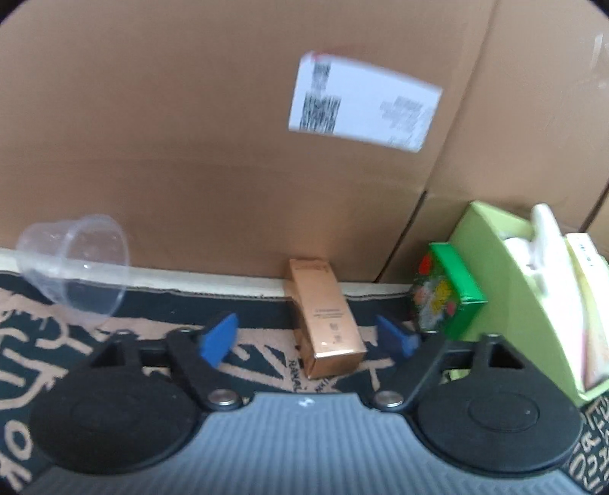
> how far between the surface at (x=441, y=266) and the surface at (x=233, y=163)
A rough figure will do.
They're about 148 mm apart.
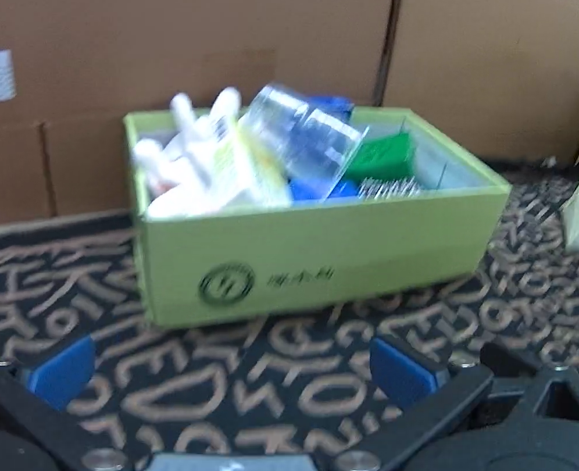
> how far between the surface at (x=578, y=211) and the surface at (x=327, y=364)
A rough figure will do.
They're about 404 mm apart.
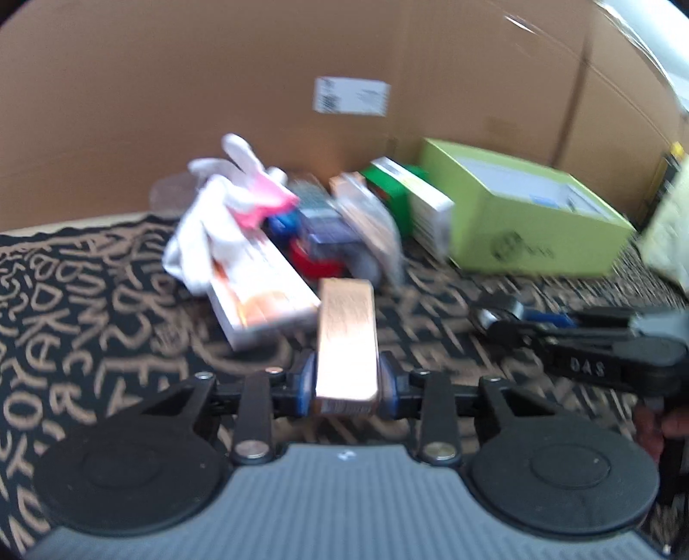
> how far between the surface at (x=259, y=146) and the surface at (x=268, y=210)
A rough figure will do.
They're about 124 mm apart.
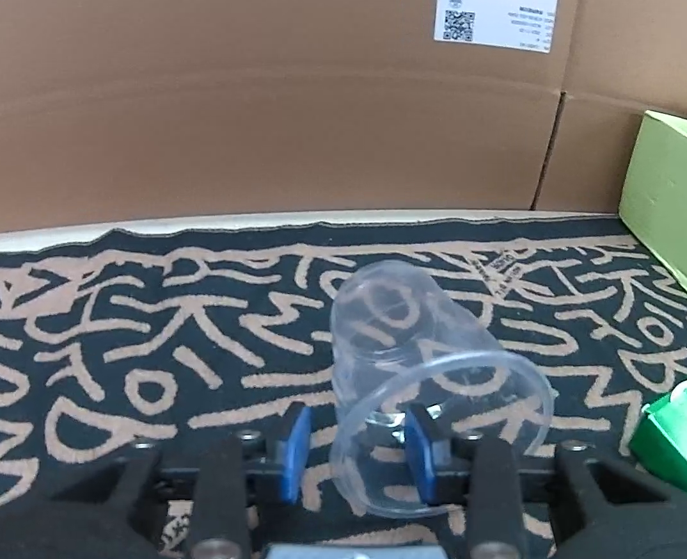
> how far between the surface at (x=287, y=27) and the surface at (x=558, y=481)
A rough figure will do.
They're about 247 mm apart.
